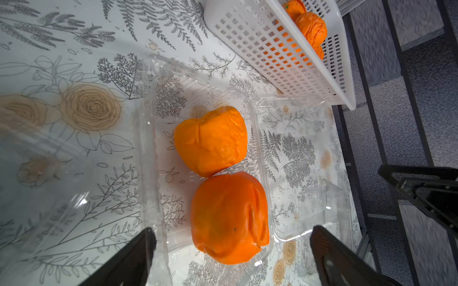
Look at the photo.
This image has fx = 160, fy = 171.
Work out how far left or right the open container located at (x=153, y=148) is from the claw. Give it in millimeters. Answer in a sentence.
The off-center distance of the open container located at (x=153, y=148) from the gripper centerline is 80 mm left.

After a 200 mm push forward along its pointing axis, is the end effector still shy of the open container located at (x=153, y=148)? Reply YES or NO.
NO

